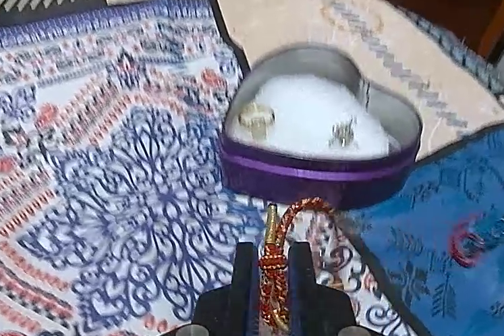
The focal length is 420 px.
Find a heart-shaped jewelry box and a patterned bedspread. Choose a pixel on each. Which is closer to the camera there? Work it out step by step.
Heart-shaped jewelry box: pixel (258, 171), depth ≈ 19.1 cm
Patterned bedspread: pixel (13, 98), depth ≈ 21.3 cm
Compare the depths: 19.1 < 21.3
Closer: heart-shaped jewelry box
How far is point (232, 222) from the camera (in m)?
0.194
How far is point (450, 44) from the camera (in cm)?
33.9
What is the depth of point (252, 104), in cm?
21.8
